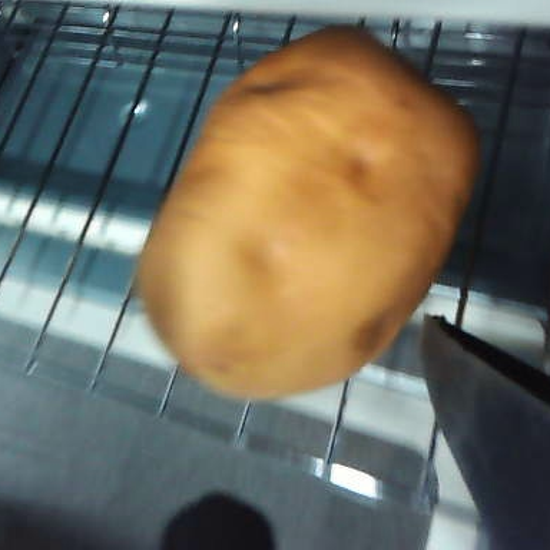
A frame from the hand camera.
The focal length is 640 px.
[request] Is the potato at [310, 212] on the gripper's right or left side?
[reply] right
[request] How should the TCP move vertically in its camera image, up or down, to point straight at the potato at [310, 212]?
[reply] up
